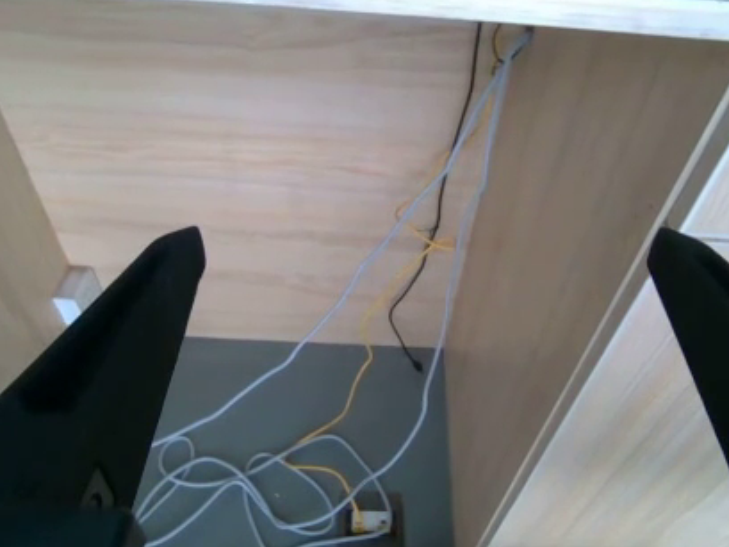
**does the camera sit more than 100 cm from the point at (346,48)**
no

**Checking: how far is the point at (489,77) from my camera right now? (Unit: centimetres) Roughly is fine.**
79 cm

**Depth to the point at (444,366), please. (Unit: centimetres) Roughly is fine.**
121 cm

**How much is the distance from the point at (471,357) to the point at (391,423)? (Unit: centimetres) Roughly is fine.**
28 cm

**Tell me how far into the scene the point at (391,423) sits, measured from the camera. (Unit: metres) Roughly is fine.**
1.14 m

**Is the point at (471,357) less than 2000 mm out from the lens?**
yes

